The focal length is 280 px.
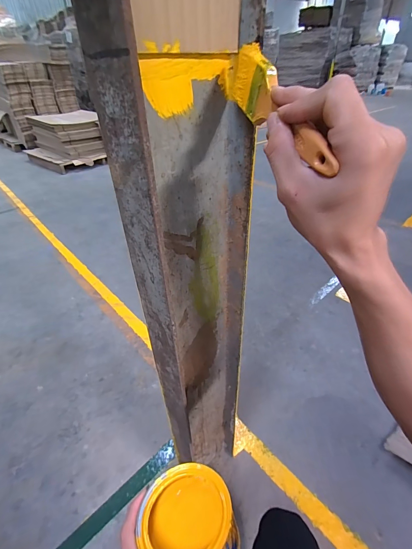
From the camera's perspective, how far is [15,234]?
2188 mm

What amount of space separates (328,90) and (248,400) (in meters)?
1.058

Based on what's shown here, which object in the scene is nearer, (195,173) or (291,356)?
(195,173)

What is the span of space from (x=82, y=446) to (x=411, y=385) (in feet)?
3.394

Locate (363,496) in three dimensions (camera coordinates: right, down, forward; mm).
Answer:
(451, 636, 800)

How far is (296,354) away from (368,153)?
1148 mm

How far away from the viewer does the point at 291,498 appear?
80.4 cm

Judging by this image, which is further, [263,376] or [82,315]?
[82,315]

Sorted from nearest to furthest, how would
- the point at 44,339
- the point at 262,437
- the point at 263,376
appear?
the point at 262,437 → the point at 263,376 → the point at 44,339

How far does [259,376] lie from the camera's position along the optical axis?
1124mm

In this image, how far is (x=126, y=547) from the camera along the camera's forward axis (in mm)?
297

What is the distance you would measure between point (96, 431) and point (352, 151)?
112.9cm

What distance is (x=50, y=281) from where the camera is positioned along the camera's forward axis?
1.709 m

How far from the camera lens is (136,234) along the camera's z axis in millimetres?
319

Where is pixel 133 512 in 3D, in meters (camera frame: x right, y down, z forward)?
(-0.084, 0.277, 0.325)

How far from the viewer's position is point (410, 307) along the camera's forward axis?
0.234m

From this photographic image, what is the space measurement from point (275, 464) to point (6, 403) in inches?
39.76

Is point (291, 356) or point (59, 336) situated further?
point (59, 336)

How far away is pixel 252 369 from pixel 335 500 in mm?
469

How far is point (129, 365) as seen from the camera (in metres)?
1.187

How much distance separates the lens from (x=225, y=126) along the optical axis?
0.327 meters

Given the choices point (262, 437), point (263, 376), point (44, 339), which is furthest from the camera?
point (44, 339)

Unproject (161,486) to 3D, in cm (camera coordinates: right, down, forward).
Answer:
(-5.6, 26.9, 35.3)
